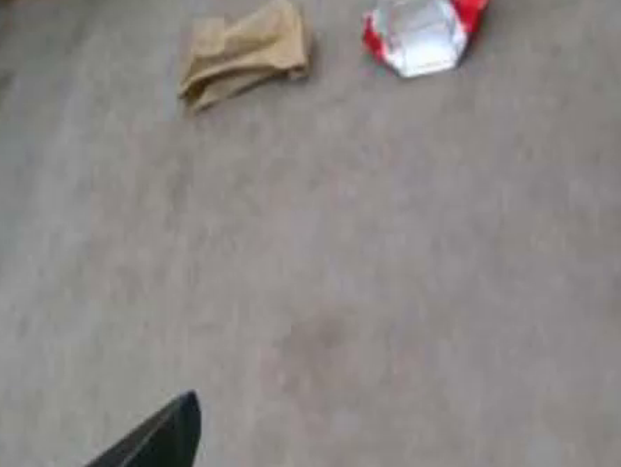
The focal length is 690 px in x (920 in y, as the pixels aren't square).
Please report the distance between the lens and point (226, 35). (in inches) Just the number.

34.3

Please report the distance between the lens and point (38, 246). (in inches) Just the number.

35.5

Please report the distance between the lens and point (269, 81). (in inches) Just the number.

34.7

Please report the distance between the lens and point (557, 378). (in inches) Just the number.

19.8

Please report the distance between the lens and point (592, 462). (in inches) Just the number.

18.0

